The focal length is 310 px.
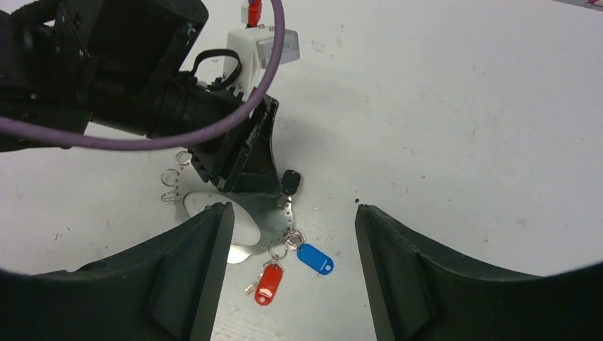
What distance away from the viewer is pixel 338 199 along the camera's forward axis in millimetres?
400

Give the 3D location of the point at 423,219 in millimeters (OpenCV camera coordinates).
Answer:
(157, 62, 389)

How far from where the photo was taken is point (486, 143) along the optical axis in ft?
1.377

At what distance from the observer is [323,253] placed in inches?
14.94

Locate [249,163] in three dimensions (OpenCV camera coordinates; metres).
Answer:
(-0.048, -0.006, 0.302)

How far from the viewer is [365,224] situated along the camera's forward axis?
130 millimetres

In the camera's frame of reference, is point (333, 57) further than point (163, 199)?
Yes

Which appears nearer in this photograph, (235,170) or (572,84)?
(235,170)

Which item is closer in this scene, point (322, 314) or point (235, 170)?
point (235, 170)

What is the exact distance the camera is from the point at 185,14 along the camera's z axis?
191mm

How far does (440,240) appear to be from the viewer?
0.381m

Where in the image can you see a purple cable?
(279, 32)

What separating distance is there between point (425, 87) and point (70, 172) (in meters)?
0.515

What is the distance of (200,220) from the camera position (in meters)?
0.114

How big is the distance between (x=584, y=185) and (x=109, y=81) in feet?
1.782

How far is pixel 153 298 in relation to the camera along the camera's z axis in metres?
0.070

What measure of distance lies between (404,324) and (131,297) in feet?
0.229

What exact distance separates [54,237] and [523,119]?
650 millimetres
